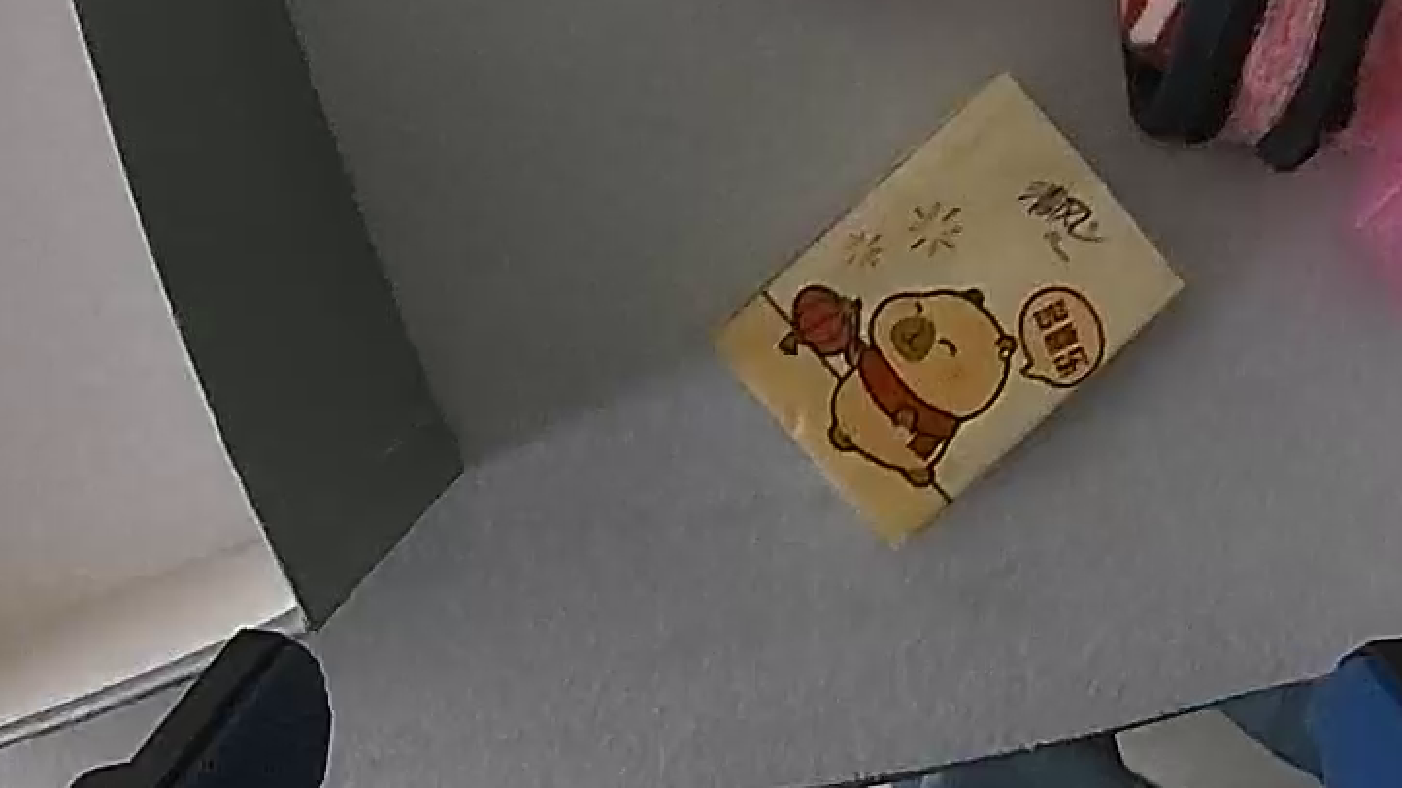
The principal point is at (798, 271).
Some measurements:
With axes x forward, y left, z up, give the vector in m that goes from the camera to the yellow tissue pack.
(0.216, -0.025, -0.004)

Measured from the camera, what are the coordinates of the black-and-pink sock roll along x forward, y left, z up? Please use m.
(0.190, -0.070, 0.047)

